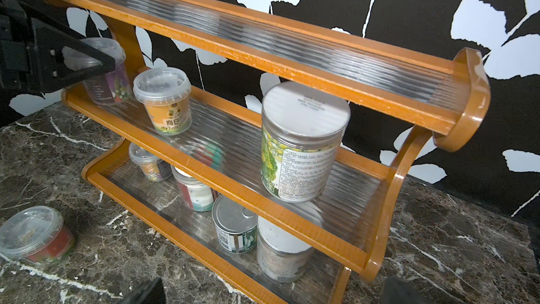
Camera view: the tin can @ (236, 220) left or right of the gripper?

Left

Quick check: fingertips to the tin can @ (236, 220), along the approach axis, how far? Round it.

20cm

